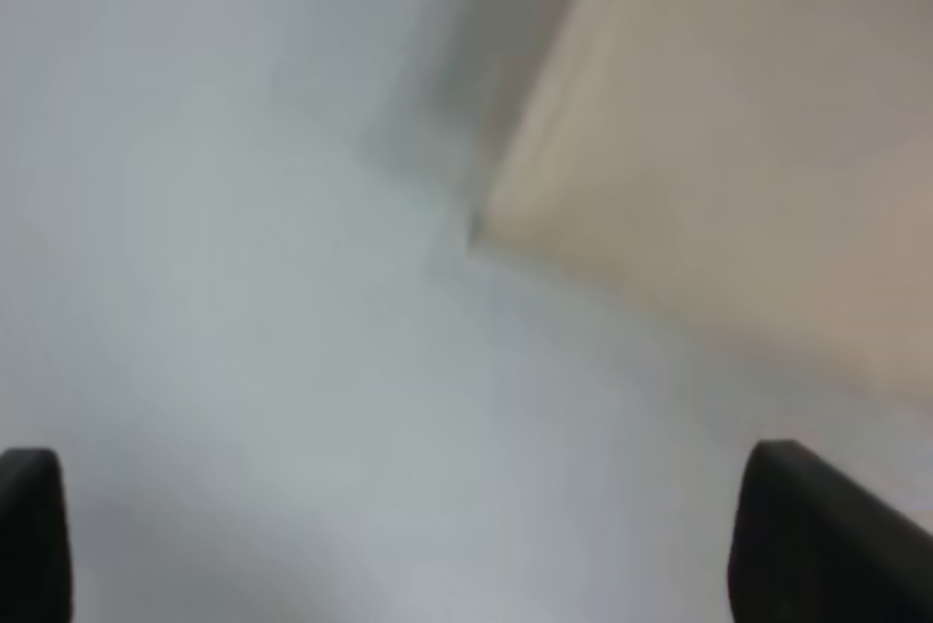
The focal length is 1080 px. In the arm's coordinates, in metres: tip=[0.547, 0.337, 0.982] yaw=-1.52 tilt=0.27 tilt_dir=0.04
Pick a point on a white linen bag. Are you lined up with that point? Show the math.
White linen bag: at (735, 129)
Spot straight below the gripper: (378, 256)
Gap right in the image ≈ 0.113 m
Gap up in the image ≈ 0.041 m
Image right, in the arm's axes = (cos(yaw), sin(yaw)) = (cos(-1.52), sin(-1.52)) = (0.051, -0.999)
Image up, in the arm's axes = (-sin(yaw), cos(yaw)) = (0.999, 0.051)
Move = gap right · image right + gap up · image up = 0.113 · (0.051, -0.999) + 0.041 · (0.999, 0.051) = (0.047, -0.111) m
Target = tip + move = (0.547, 0.337) + (0.047, -0.111) = (0.594, 0.226) m
Distance to move = √(0.047² + (-0.111)²) = 0.121 m
Lined up (within 0.02 m)? 0.121 ≥ 0.02, so no
